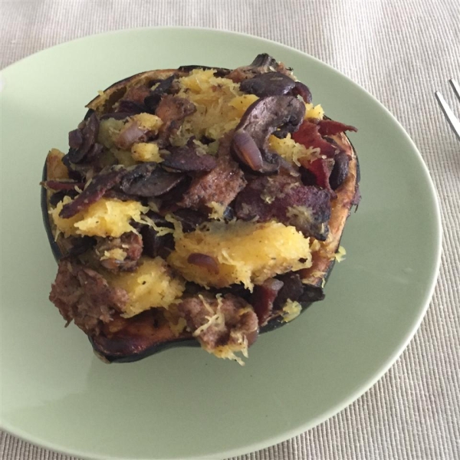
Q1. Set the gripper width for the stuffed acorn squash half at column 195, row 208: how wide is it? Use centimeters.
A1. Probably around 13.2 centimeters.

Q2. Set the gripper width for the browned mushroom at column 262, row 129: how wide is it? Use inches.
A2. Best guess: 0.9 inches.

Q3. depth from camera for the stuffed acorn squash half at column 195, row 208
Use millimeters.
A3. Approximately 298 millimeters.

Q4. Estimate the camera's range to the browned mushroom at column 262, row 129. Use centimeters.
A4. About 30.4 centimeters from the camera.

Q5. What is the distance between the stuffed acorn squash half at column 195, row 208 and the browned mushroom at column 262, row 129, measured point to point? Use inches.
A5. The distance is about 1.7 inches.

